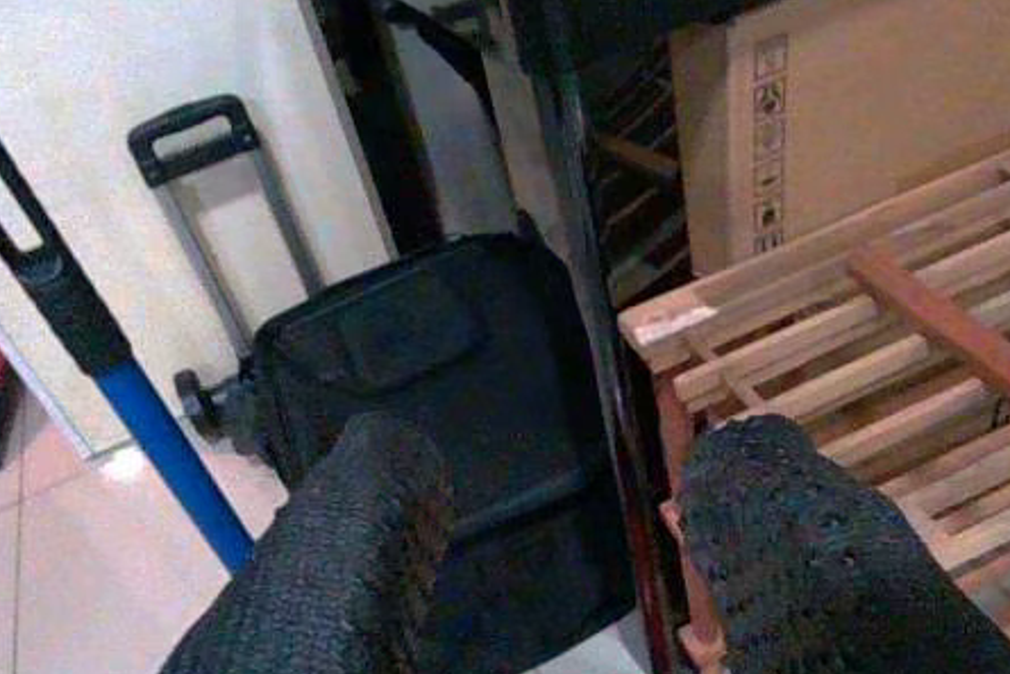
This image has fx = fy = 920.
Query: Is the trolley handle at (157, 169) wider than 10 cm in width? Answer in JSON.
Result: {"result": false}
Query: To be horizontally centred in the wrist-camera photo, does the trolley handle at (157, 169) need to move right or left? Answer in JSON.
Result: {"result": "right"}
